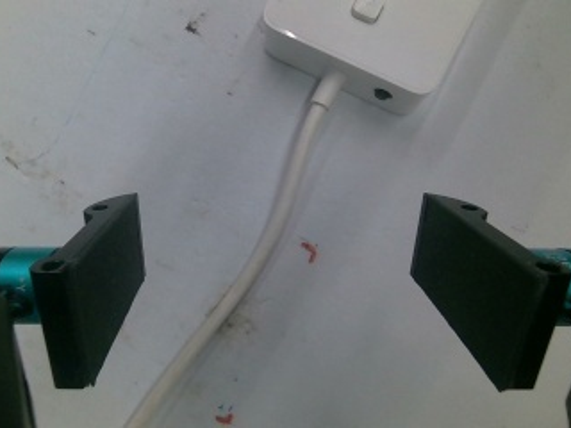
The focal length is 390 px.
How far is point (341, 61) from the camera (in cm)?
17.4
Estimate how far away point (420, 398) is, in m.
0.188
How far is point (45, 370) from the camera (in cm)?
21.0
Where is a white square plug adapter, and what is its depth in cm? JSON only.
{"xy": [384, 40], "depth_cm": 17.1}
